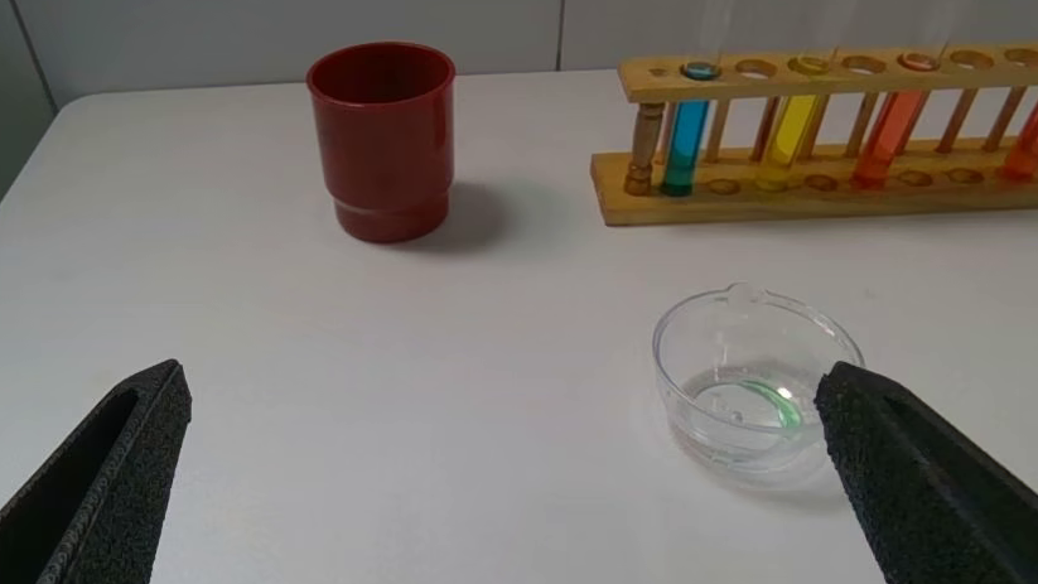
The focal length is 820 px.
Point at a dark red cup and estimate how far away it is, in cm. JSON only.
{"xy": [397, 186], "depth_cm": 45.8}
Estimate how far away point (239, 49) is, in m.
0.633
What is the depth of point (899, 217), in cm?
48.9
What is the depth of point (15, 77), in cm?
64.2
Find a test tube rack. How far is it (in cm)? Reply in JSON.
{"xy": [946, 179], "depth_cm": 49.1}
